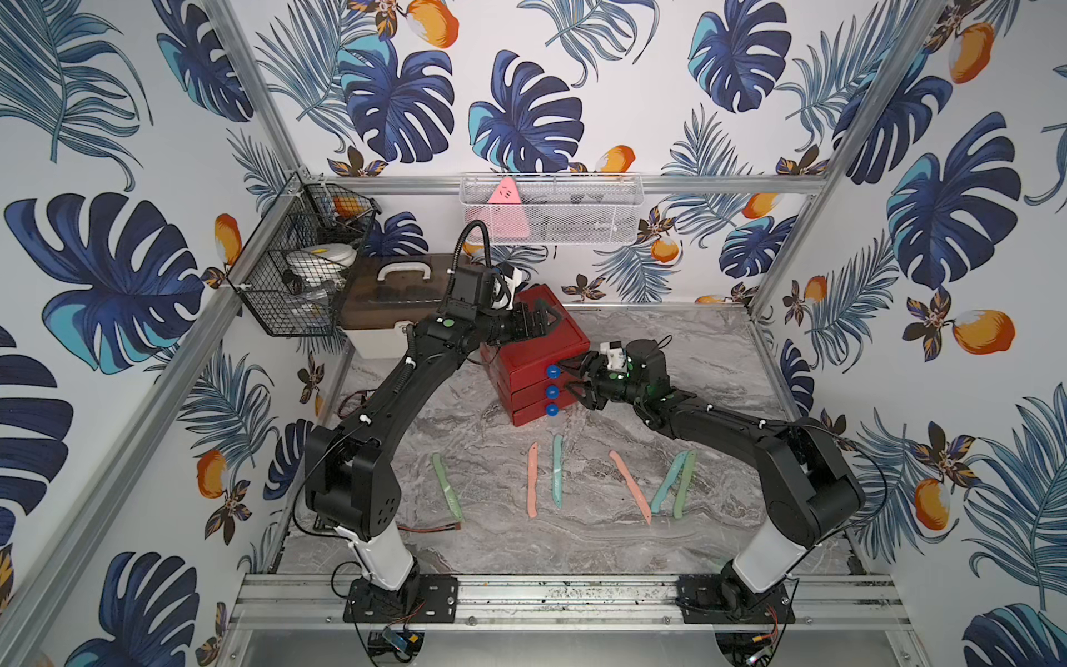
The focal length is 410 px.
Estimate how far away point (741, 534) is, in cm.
84.0
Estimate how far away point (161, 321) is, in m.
0.606
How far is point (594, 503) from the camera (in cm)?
87.6
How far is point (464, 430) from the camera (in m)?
0.984
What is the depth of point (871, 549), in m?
0.836
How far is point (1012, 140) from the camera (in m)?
0.590
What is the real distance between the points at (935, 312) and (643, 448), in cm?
57.6
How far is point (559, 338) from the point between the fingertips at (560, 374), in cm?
7.6
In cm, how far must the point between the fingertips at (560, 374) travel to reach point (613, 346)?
12.8
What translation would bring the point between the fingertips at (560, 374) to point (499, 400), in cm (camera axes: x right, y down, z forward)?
-14.1, 7.3, 15.3
